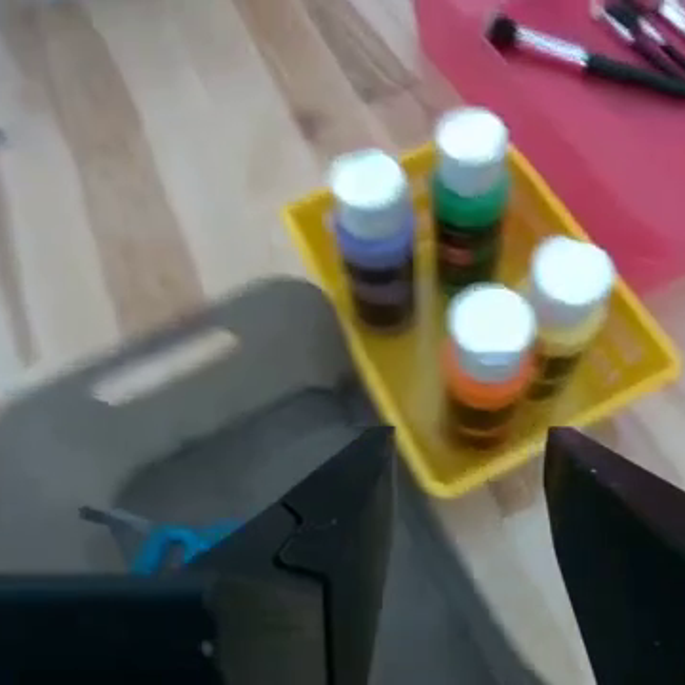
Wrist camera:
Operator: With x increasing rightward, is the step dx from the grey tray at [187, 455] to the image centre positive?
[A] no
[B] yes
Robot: B
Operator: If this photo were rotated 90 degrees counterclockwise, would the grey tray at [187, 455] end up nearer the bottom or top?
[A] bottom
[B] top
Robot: A
